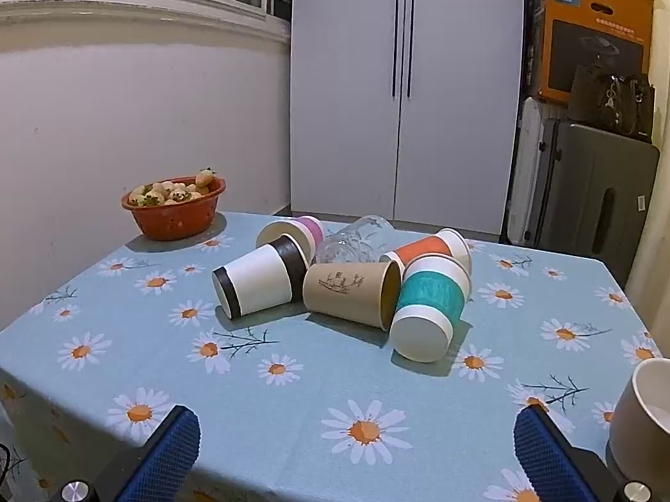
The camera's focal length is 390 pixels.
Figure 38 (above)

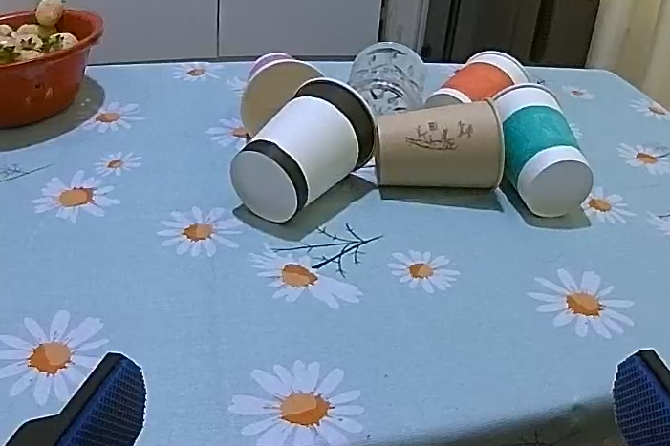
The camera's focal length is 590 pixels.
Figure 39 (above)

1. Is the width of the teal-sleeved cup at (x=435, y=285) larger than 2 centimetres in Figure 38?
yes
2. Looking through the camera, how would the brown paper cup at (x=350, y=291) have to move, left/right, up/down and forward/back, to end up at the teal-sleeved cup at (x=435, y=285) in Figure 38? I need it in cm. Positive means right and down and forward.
[7.8, -0.5, -2.0]
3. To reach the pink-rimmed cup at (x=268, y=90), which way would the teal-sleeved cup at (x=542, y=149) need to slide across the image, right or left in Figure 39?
left
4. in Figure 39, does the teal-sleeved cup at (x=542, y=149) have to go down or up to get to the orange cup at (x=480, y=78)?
up
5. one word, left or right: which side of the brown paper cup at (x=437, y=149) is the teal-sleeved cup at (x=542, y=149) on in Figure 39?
right
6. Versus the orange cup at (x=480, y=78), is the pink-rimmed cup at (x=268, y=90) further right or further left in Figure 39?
left
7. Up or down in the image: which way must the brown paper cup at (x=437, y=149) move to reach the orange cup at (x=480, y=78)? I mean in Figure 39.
up
